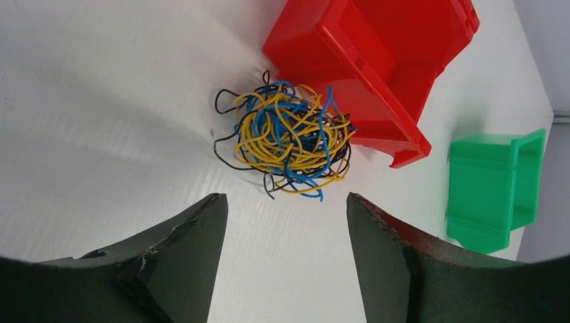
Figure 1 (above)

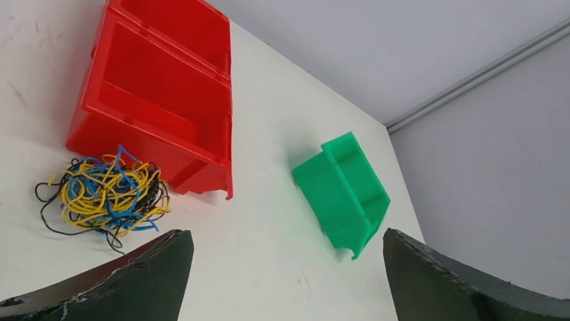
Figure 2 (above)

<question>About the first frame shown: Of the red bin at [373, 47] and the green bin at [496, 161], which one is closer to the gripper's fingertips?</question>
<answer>the red bin</answer>
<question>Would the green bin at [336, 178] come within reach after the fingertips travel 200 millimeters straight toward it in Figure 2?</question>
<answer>nope</answer>
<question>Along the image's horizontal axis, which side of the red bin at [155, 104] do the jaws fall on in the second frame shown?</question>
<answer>right</answer>
